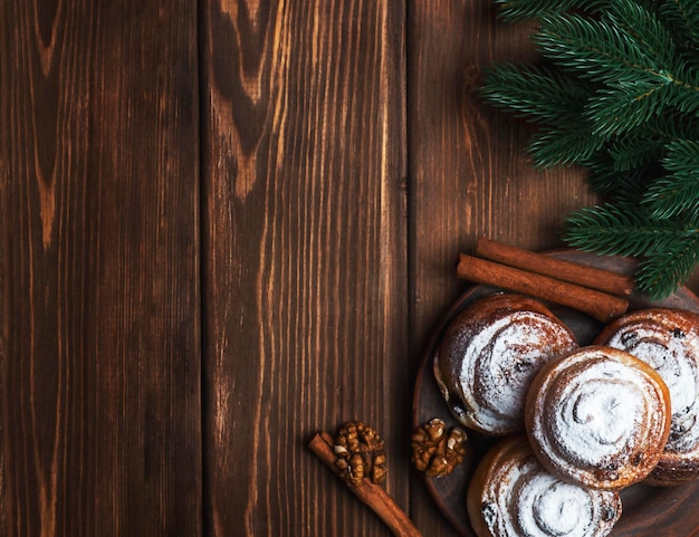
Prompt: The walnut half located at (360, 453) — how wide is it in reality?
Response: 2.5 cm

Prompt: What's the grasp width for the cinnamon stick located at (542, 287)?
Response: 1.0 cm

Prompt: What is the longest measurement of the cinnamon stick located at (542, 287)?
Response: 8.4 cm

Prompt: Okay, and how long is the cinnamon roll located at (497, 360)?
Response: 6.6 cm

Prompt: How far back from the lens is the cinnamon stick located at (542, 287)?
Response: 59.4 cm

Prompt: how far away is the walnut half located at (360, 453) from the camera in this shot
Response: 60.4 cm

